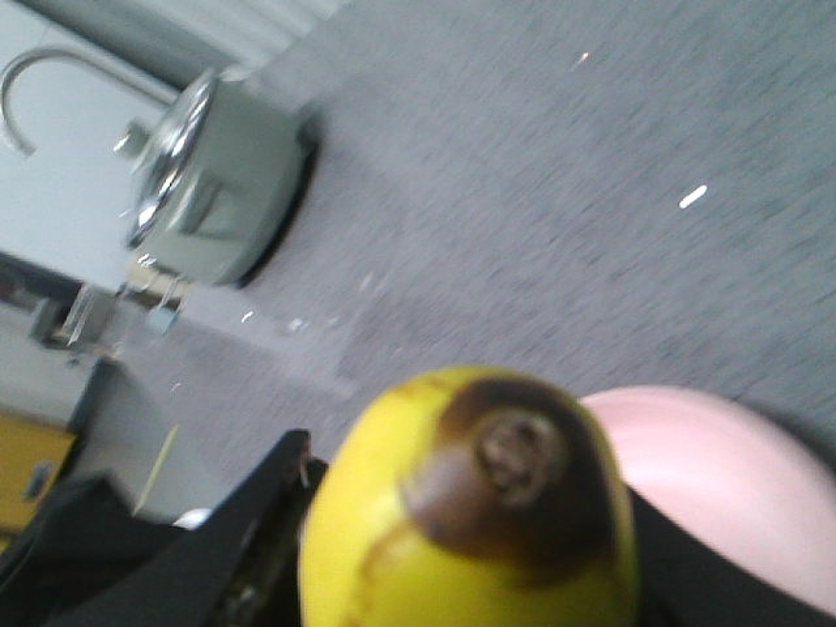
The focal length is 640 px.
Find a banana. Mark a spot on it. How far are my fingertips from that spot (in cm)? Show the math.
Where the fingertips would meet: at (430, 474), depth ≈ 11.7 cm
Banana: at (472, 503), depth ≈ 6.0 cm
Forward = object depth − fingertip depth = 6.0 − 11.7 = -5.7 cm
Right of the fingertips ≈ 0.2 cm
Down from the fingertips ≈ -1.3 cm
Straight-line distance = √(forward² + right² + down²) = √((-5.7)² + 0.2² + (-1.3)²) = 5.8 cm
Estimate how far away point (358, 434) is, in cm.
7.5
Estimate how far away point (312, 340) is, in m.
0.595
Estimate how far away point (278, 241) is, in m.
0.793
